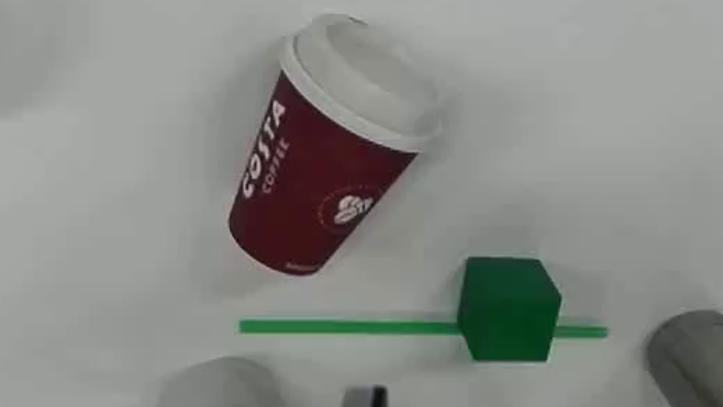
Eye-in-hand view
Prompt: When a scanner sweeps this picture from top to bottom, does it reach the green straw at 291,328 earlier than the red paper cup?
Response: no

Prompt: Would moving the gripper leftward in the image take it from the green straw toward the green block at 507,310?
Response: no

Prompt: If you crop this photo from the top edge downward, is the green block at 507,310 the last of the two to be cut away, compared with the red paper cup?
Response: yes

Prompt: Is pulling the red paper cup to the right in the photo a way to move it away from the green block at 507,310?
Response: no

